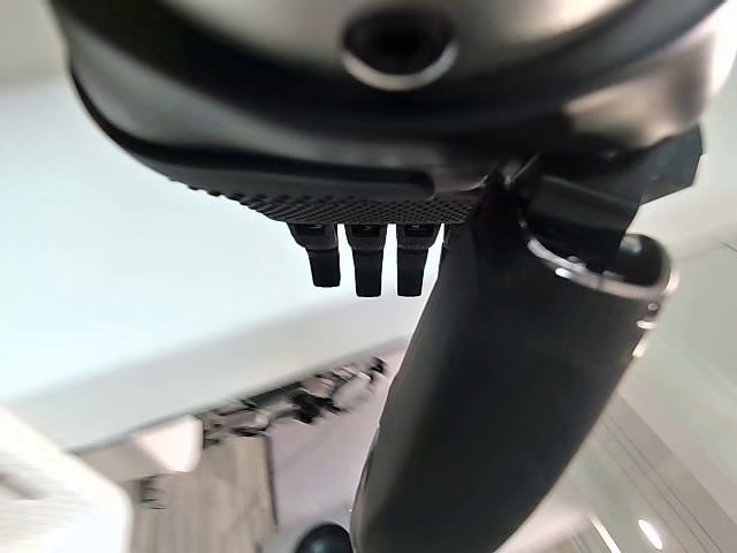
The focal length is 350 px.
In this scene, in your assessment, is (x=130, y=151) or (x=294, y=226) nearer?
(x=130, y=151)

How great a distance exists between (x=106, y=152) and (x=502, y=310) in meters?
0.608

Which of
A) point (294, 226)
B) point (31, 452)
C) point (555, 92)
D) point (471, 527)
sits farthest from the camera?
point (31, 452)

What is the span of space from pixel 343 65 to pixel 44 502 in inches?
21.43

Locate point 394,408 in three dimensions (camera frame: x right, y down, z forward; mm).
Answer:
(2, 27, 79)

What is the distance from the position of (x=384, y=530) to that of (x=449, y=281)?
64 mm

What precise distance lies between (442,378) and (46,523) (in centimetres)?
51.8

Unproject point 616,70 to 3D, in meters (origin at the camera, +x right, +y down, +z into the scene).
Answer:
(0.030, -0.029, 0.045)

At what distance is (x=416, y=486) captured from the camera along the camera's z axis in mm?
76

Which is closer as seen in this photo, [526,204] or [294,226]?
[526,204]

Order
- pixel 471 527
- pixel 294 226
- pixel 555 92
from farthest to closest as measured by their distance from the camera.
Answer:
1. pixel 294 226
2. pixel 471 527
3. pixel 555 92

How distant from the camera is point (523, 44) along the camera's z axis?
0.046 meters

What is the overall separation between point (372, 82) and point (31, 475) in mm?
514

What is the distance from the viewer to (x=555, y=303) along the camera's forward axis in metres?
0.058

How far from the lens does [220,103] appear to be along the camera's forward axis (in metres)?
0.051

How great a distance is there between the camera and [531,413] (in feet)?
0.210

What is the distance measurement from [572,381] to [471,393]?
0.058 feet

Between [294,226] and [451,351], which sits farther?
[294,226]

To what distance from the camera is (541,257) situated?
0.057m

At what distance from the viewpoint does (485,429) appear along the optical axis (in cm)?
6.7

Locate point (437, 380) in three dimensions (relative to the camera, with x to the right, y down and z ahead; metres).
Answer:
(0.010, 0.018, 0.068)

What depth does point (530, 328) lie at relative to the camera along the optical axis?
6.0 cm

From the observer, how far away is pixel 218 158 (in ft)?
0.193
